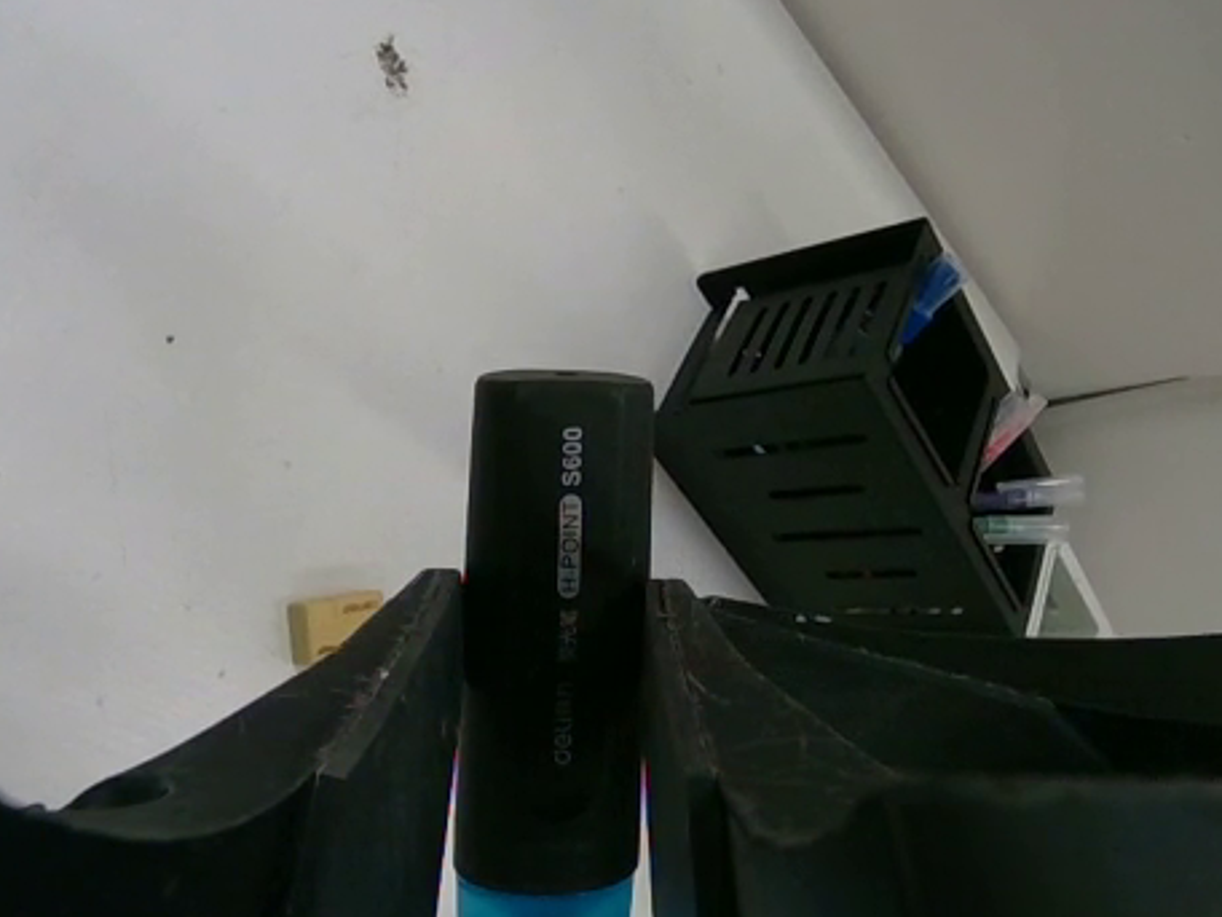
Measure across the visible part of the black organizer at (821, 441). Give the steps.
Real span: about 15.9 cm
Edges: (710, 527), (1005, 385)
Span in the image = sqrt((1005 - 710)^2 + (527 - 385)^2) = 327 px
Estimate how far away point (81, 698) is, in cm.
30.6
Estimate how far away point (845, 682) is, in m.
0.17
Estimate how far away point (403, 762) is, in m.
0.10
